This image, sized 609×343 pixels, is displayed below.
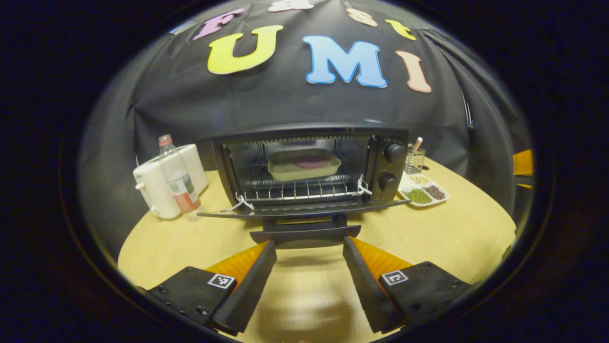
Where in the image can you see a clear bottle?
(178, 178)

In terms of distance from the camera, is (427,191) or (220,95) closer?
(427,191)

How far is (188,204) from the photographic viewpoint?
28.4 cm

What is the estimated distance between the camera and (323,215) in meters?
0.20

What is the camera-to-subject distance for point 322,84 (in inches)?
19.32

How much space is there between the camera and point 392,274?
0.200ft

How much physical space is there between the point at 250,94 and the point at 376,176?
21.23 inches

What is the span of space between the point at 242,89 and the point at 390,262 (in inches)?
26.33

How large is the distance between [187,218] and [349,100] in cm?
70.9

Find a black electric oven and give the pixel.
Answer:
(309, 164)

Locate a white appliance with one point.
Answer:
[159,183]

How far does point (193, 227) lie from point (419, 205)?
21.67 inches

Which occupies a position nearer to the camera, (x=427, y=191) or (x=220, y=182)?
(x=427, y=191)

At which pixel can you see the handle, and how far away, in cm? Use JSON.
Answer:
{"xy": [304, 234], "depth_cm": 14.2}

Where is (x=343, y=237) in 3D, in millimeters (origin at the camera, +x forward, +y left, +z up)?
(146, -42, -75)

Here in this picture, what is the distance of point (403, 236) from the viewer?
0.736 feet

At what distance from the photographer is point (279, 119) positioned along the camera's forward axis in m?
0.55

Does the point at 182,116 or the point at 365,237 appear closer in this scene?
the point at 365,237

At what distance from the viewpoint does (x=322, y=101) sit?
1.707 feet

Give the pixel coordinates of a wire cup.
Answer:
[415,159]

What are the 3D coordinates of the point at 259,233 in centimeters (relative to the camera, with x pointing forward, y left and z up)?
(14.0, 4.6, -6.8)

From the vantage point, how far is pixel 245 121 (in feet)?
1.75
